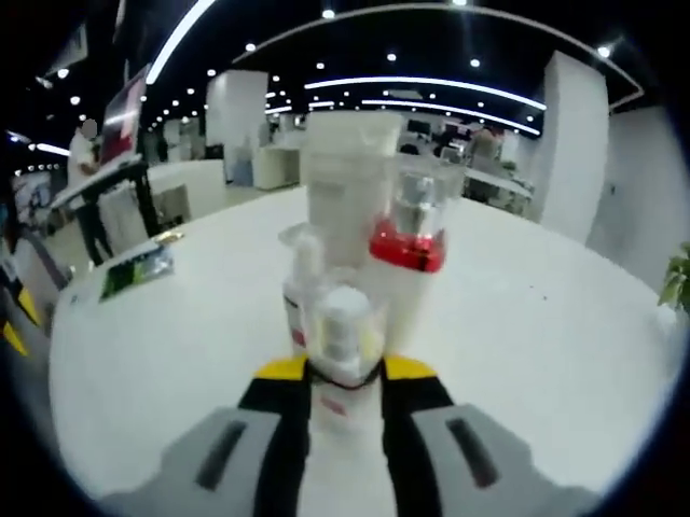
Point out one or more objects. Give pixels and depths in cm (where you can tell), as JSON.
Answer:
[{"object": "red-collared bottle", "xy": [412, 248], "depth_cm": 9.4}, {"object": "pump bottle", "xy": [302, 282], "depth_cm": 12.1}, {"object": "tall white bottle", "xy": [347, 183], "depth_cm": 11.6}, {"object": "small clear-capped bottle", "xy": [343, 323]}]

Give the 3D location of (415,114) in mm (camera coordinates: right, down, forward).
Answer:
(1706, -3480, 4544)

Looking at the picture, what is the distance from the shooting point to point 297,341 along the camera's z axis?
0.143 m

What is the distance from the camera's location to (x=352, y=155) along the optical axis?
0.363ft

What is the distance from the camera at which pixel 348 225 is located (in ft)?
0.402

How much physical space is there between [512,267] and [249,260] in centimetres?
45.0

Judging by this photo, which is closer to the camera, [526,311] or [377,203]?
[377,203]

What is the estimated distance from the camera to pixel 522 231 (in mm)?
525

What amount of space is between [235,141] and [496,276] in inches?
186.68

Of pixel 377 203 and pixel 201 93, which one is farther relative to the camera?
pixel 201 93

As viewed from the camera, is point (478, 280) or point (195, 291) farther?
point (478, 280)

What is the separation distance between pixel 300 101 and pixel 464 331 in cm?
617.2

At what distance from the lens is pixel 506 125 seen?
369.8 cm

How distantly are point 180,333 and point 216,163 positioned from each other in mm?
1937

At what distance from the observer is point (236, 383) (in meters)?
0.148

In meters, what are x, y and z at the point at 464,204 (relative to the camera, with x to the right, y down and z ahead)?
(0.414, -0.185, 0.699)

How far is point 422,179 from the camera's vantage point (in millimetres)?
89

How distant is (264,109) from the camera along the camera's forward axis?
3.821 m
